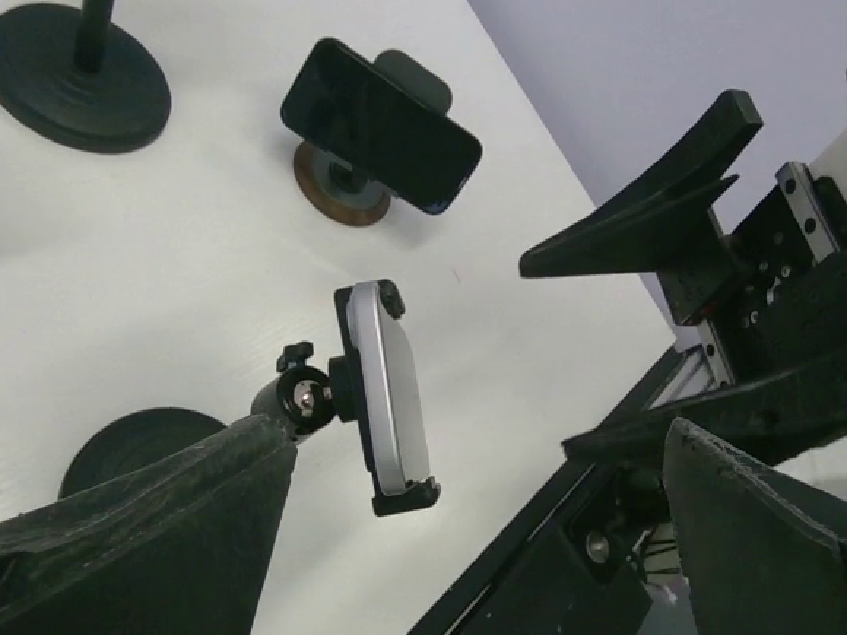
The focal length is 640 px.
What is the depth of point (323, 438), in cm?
47.0
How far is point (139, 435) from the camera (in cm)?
38.4
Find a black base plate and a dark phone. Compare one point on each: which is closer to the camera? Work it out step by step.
Black base plate: pixel (100, 113), depth ≈ 43.1 cm
Dark phone: pixel (349, 110), depth ≈ 48.0 cm
Comparison: 43.1 < 48.0
Closer: black base plate
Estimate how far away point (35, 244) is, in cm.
39.0
